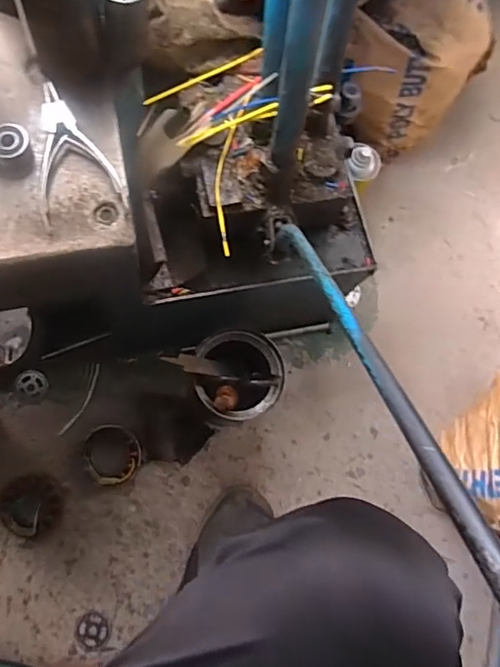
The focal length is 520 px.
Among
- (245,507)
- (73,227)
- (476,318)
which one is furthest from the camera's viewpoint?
(476,318)

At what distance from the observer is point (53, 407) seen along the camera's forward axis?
0.79 meters

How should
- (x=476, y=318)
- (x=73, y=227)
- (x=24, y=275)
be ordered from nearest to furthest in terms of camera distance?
1. (x=73, y=227)
2. (x=24, y=275)
3. (x=476, y=318)

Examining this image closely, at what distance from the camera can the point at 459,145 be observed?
102.5 cm

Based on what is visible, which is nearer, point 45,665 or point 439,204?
point 45,665

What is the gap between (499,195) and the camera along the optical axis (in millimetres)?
1001

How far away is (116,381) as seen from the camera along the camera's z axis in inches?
31.85

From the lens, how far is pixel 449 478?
0.24 meters

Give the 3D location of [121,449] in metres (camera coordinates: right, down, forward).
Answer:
(-0.195, 0.167, 0.762)

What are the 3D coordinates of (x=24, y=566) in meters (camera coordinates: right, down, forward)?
(-0.329, 0.332, 0.736)

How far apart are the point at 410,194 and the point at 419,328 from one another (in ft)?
0.81

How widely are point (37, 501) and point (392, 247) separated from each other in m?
0.70

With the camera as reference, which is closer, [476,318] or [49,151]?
[49,151]

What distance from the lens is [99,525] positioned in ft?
2.50

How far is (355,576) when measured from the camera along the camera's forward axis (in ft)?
1.03

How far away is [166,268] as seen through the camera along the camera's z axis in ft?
1.95

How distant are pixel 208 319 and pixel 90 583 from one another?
16.57 inches

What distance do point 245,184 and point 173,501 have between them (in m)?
0.49

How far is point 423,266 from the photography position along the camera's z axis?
0.95 metres

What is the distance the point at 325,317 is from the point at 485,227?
347mm

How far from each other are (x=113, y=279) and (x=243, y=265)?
0.872ft

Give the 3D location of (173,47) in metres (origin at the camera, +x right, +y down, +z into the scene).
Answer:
(-0.088, -0.318, 0.555)

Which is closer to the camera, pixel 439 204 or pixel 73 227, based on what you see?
pixel 73 227
